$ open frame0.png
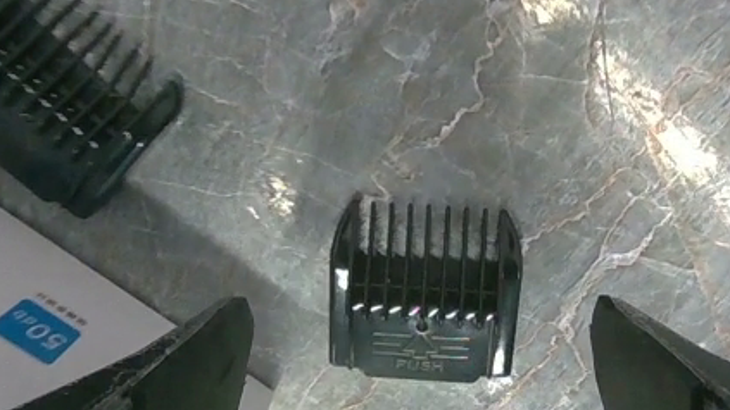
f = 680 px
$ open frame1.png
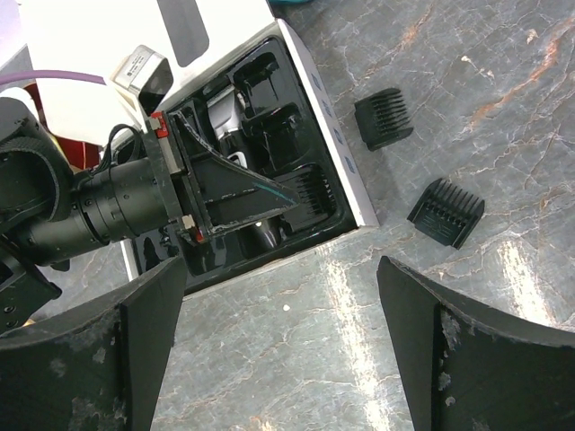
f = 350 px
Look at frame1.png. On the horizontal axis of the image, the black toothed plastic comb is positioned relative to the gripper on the right.
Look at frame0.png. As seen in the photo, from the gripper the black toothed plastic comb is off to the left.
